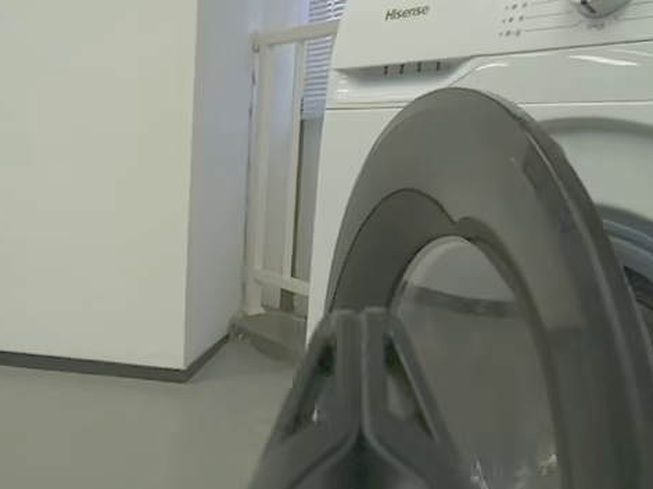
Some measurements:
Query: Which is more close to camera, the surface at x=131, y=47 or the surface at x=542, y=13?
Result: The surface at x=542, y=13
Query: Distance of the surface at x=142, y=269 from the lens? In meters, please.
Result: 1.67m
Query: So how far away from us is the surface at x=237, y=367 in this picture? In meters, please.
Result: 1.82m
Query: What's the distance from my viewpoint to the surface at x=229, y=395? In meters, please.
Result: 1.63m
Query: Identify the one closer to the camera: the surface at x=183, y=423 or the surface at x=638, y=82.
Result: The surface at x=638, y=82
